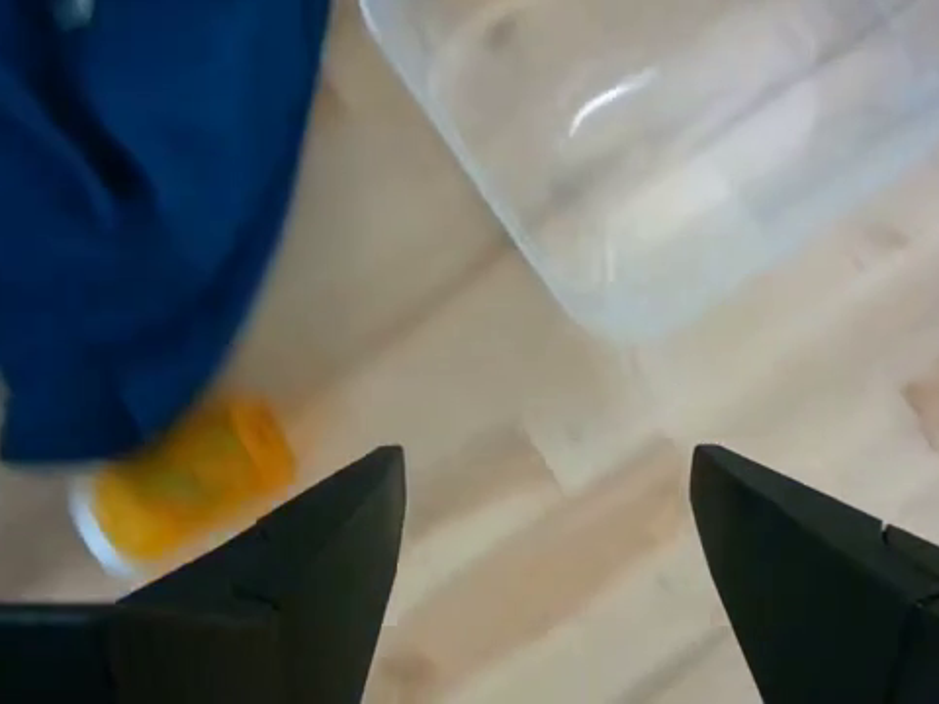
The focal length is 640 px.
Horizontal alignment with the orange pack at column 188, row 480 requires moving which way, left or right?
Pretty sure it's left.

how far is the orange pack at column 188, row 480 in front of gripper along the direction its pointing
Close to 4.2 inches.

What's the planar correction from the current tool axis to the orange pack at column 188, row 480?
It's 4.9 inches to the left and 2.6 inches down in the gripper's frame.

